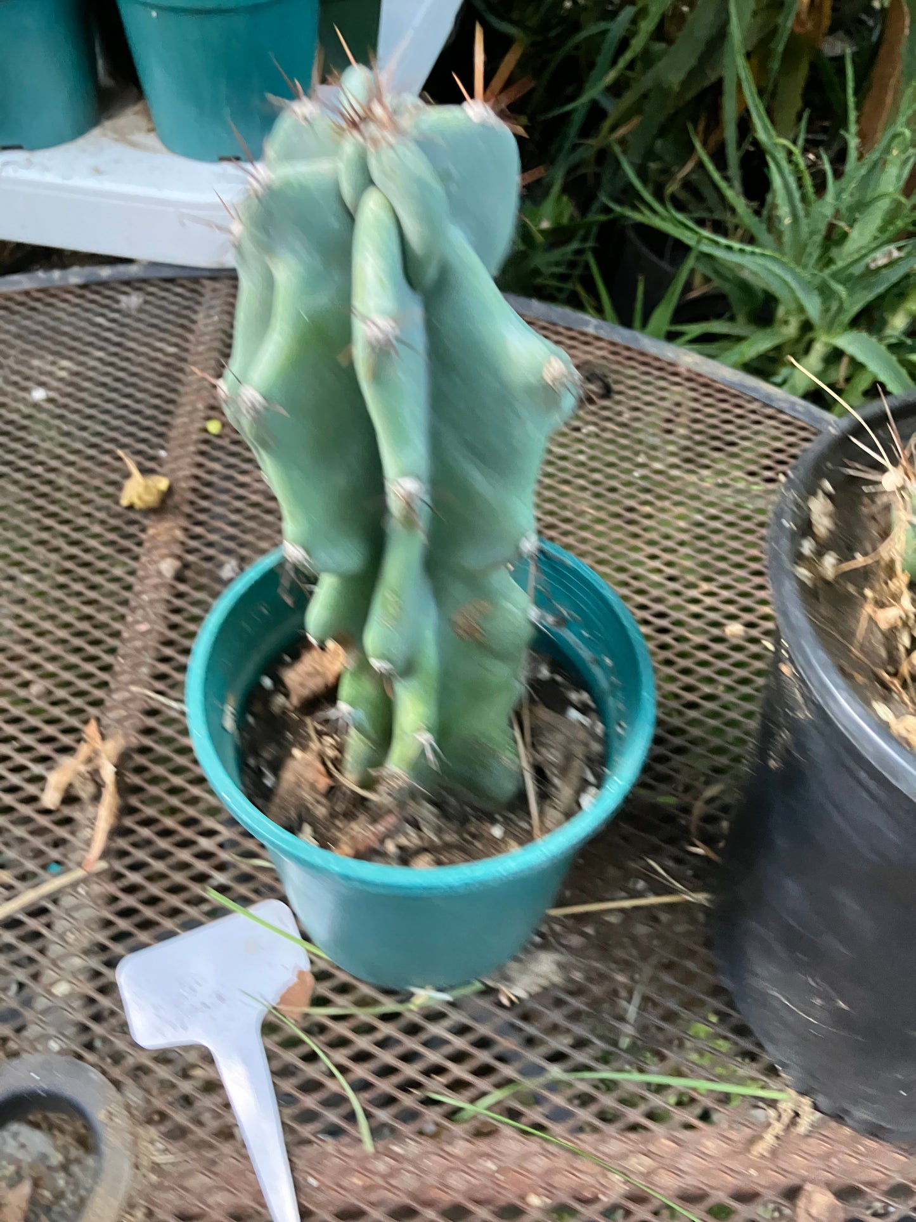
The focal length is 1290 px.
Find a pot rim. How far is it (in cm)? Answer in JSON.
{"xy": [437, 874], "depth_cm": 37.5}
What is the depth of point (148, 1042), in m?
0.431
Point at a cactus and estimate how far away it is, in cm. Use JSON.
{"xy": [397, 420], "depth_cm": 32.2}
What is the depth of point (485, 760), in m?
0.424
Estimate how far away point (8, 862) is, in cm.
48.4
